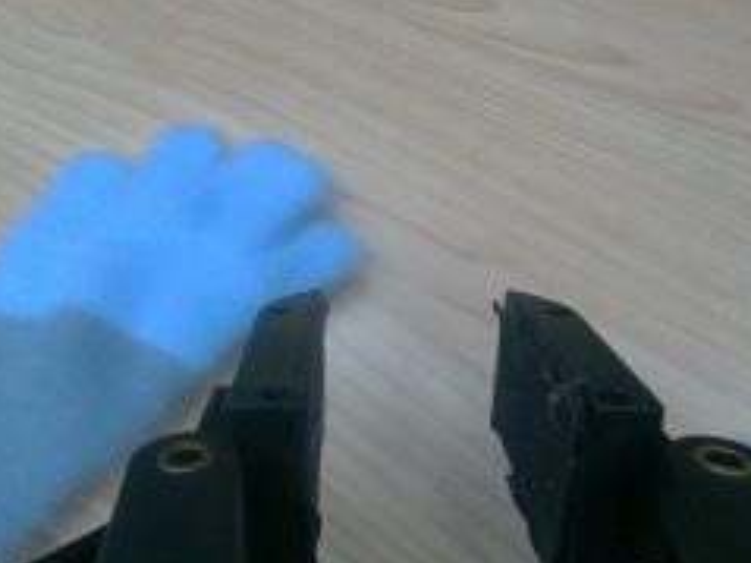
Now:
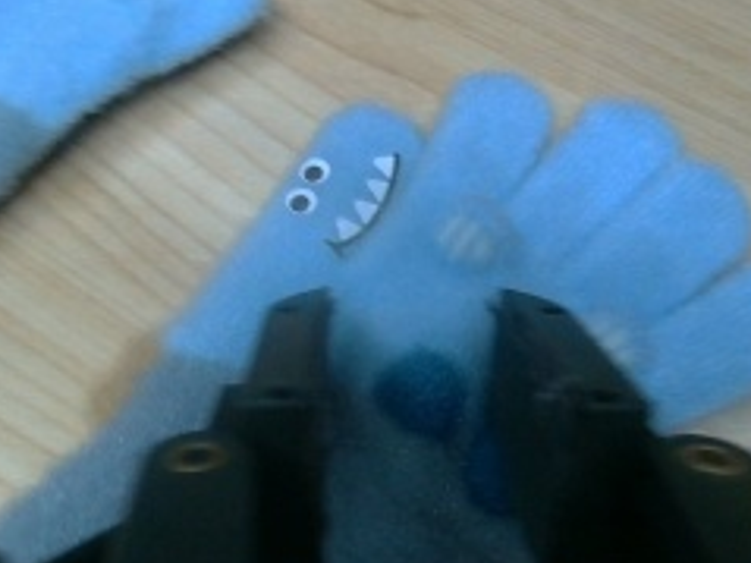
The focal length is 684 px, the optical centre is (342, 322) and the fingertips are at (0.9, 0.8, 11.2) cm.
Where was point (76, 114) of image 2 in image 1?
[220, 358]
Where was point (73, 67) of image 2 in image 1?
[212, 317]
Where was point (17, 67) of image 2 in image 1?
[171, 319]
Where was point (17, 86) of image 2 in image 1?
[173, 337]
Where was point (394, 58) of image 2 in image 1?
[462, 296]
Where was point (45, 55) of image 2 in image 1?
[191, 306]
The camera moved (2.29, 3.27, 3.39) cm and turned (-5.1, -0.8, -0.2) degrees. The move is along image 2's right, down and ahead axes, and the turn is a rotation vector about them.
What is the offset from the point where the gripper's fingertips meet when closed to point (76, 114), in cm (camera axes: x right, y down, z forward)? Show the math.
Match in image 1: (220, 358)
Lens distortion: small
Corrected for the turn = (220, 358) rotated by (5.1, 0.8, 0.2) degrees = (230, 297)
Disparity in y = 297 - 114 = 183 px
Pixels from centre = 297 - 322 = -25 px
Depth = (focal length · move down - pixels from centre · move ahead) / disparity = (684 · 3.27 - (-25) · 3.39) / 183 = (2236.68 - (-84.75)) / 183 = 2321.43 / 183 = 12.7 cm
Right of the camera = (x - centre x) · depth / focal length = (76 - 342) · 12.7 / 684 = -4.9 cm
Down from the camera = (y - centre y) · depth / focal length = (114 - 322) · 12.7 / 684 = -3.9 cm
Offset = (right, down, depth) - fingertips = (-4.9, -3.9, 12.7) - (0.9, 0.8, 11.2) = (-5.8, -4.7, 1.5) cm
Would the fingertips close on that exact spot? no
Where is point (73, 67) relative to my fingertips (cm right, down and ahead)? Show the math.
Match in image 1: (212, 317)
Lens distortion: small
Corrected for the turn = (212, 317) rotated by (5.1, 0.8, 0.2) degrees = (221, 256)
Disparity in y = 256 - 67 = 189 px
Pixels from centre = 256 - 322 = -66 px
Depth = (focal length · move down - pixels from centre · move ahead) / disparity = (684 · 3.27 - (-66) · 3.39) / 189 = (2236.68 - (-223.74)) / 189 = 2460.42 / 189 = 13.0 cm
Right of the camera = (x - centre x) · depth / focal length = (73 - 342) · 13.0 / 684 = -5.1 cm
Down from the camera = (y - centre y) · depth / focal length = (67 - 322) · 13.0 / 684 = -4.8 cm
Offset = (right, down, depth) - fingertips = (-5.1, -4.8, 13.0) - (0.9, 0.8, 11.2) = (-6.0, -5.6, 1.8) cm
Would the fingertips close on that exact spot? no
